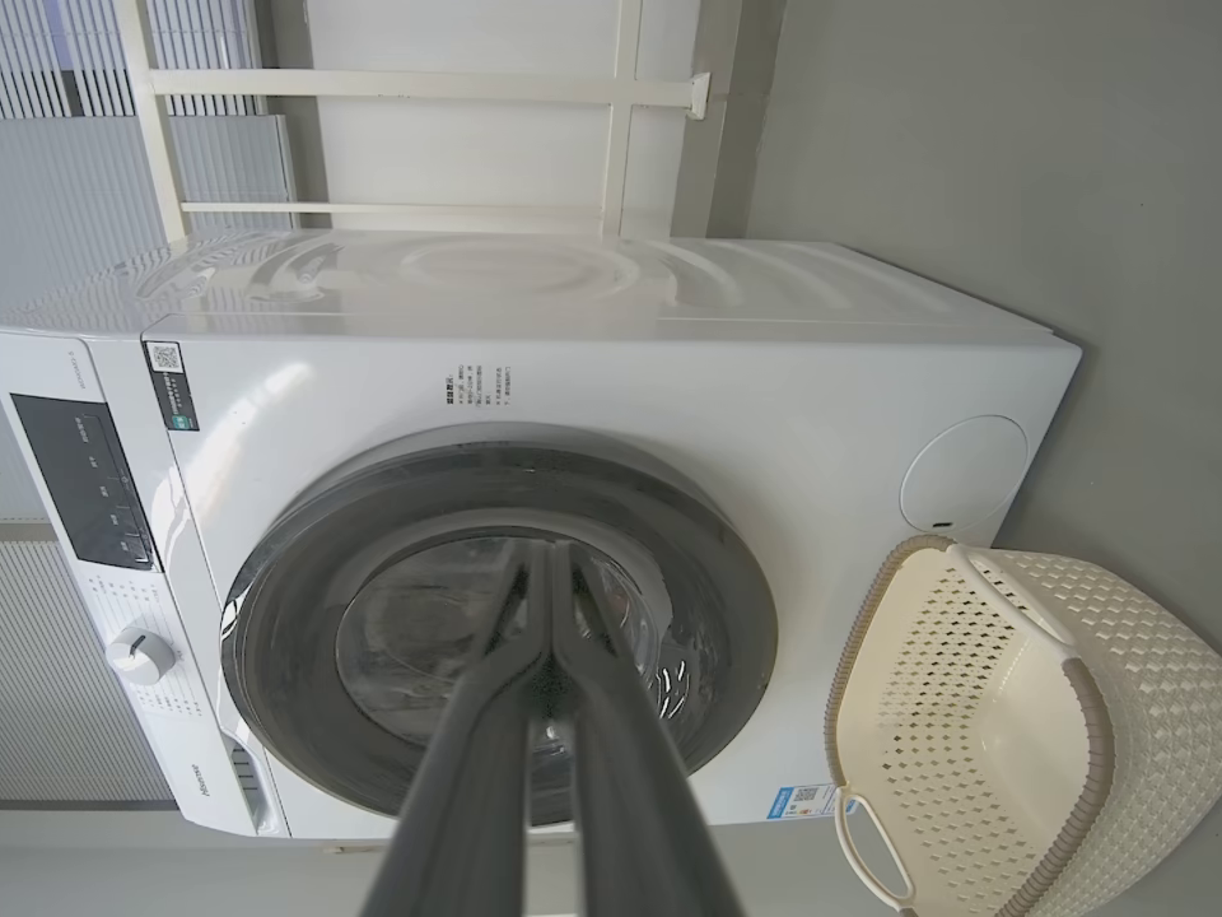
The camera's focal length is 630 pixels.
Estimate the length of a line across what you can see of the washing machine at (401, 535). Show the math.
Real size: about 75.2 cm
Edges: (57, 535), (993, 535)
Size in the image = 993 - 57 = 936 px
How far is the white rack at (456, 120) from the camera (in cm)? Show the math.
Real size: about 77.6 cm
Edges: (139, 120), (630, 120)
Size in the image = 630 - 139 = 491 px
Distance = focal length * real size / size in the image = 630 * 77.6 / 491 = 99.6 cm
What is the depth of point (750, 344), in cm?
41.9
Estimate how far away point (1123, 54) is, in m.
0.412
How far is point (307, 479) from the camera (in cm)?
45.3
